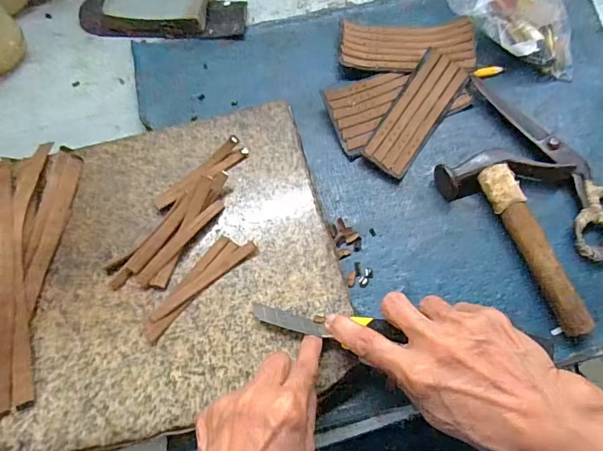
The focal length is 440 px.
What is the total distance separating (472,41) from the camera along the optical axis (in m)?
0.432

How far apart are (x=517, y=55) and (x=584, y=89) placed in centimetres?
7.7

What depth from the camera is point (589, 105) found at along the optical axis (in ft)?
1.390

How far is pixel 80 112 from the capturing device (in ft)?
1.508

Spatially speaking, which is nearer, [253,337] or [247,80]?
[253,337]

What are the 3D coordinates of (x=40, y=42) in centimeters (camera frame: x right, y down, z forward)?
(-27.2, -19.2, 49.0)

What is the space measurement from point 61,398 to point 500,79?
48.1 cm

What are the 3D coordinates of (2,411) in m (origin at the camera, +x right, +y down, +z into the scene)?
(-0.211, 0.132, 0.328)

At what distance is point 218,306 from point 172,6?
325mm

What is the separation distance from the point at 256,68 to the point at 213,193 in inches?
6.57

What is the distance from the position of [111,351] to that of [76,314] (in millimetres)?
42

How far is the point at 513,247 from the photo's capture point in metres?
0.378

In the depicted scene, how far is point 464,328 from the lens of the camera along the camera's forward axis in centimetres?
26.5

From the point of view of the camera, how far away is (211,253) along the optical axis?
36.8 centimetres

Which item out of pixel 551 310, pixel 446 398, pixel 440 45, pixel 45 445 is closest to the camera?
pixel 446 398

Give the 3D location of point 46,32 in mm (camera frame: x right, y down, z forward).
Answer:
(-268, -204, 494)

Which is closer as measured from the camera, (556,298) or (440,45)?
(556,298)

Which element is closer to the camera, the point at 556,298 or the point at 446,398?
the point at 446,398

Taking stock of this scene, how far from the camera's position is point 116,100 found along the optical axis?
46.4 cm

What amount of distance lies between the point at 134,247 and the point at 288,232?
12.6cm

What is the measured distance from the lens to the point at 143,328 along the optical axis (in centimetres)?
34.9

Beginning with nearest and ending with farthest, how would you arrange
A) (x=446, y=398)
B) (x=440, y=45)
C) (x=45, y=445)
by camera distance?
(x=446, y=398), (x=45, y=445), (x=440, y=45)

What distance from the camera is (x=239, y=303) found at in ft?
1.154
